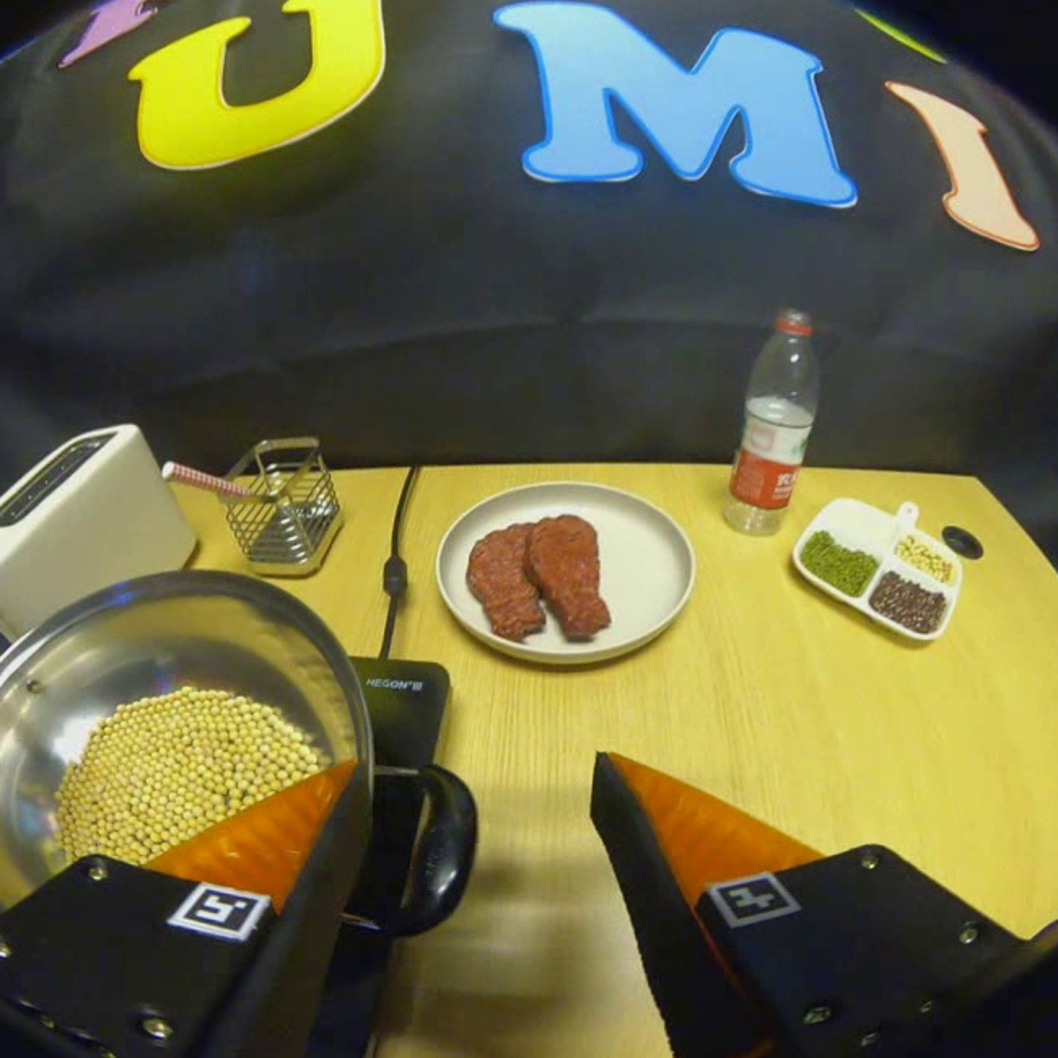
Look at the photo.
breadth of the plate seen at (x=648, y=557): 8 inches.
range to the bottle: 13 inches.
